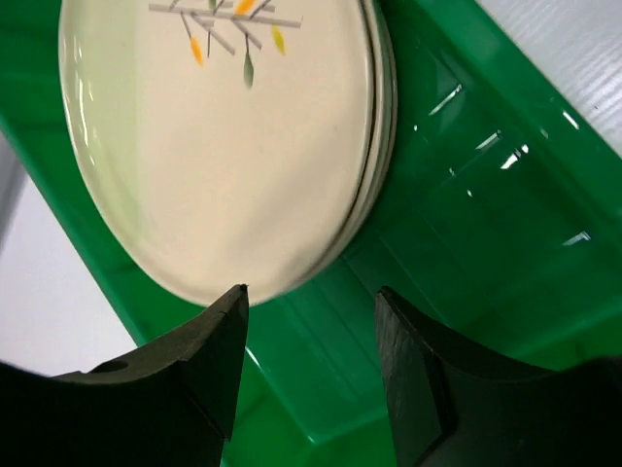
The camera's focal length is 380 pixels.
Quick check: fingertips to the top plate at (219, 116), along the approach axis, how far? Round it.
8 cm
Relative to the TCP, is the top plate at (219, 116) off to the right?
no
